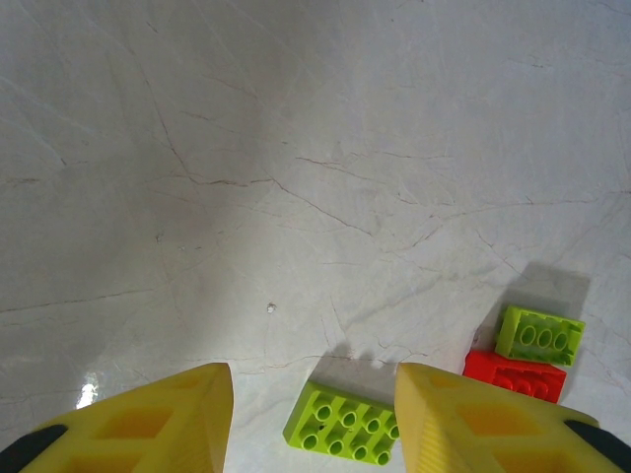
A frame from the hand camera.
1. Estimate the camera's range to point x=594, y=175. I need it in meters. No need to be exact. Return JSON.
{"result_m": 0.26}
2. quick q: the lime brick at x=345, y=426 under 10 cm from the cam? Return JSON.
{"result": false}
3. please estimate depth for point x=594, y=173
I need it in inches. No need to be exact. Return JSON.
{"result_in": 10}
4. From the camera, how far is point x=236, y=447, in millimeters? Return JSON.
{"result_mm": 190}
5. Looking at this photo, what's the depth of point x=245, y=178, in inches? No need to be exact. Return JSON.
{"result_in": 7}
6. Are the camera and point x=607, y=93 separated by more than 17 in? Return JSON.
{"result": false}
